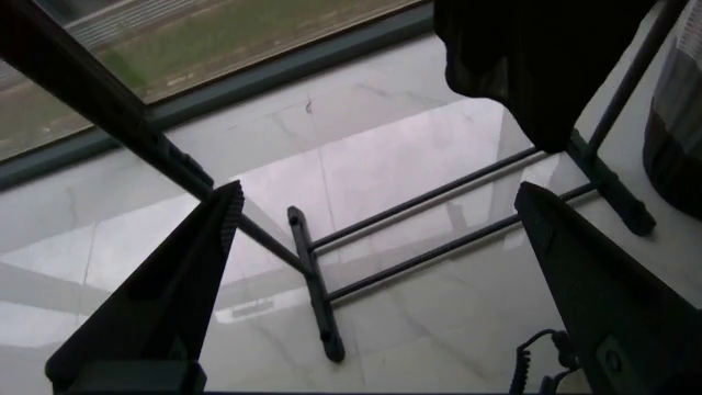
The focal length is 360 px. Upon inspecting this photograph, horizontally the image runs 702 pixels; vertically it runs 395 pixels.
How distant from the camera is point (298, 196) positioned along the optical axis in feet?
3.328

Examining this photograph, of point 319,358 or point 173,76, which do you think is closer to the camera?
point 319,358

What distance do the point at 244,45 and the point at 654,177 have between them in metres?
1.176

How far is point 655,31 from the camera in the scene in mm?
535

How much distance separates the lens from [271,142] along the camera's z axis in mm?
1136

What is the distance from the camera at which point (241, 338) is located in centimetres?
85.9

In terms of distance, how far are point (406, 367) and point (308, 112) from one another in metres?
0.792

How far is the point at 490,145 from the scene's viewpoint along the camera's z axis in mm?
940

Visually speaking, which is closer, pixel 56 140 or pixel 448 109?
pixel 448 109

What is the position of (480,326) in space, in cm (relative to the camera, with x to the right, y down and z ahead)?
(28.5, 26.8, 74.7)

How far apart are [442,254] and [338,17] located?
84.2 centimetres

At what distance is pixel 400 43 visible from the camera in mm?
1192

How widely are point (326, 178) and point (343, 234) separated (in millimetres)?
194

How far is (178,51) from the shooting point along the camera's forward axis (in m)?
1.127

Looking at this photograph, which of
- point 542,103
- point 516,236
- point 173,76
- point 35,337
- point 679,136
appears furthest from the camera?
point 173,76

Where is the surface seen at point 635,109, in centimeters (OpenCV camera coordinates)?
(73.4, -22.7, 88.9)

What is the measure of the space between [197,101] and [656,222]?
52.67 inches

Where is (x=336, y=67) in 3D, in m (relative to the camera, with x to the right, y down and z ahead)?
(-0.031, -0.447, 1.213)

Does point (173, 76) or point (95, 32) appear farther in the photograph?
point (173, 76)

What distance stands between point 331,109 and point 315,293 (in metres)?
0.590

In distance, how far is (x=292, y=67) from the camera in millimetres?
1200

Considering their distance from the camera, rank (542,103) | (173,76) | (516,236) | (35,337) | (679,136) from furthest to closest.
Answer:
(173,76), (35,337), (516,236), (679,136), (542,103)

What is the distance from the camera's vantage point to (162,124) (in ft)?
4.180
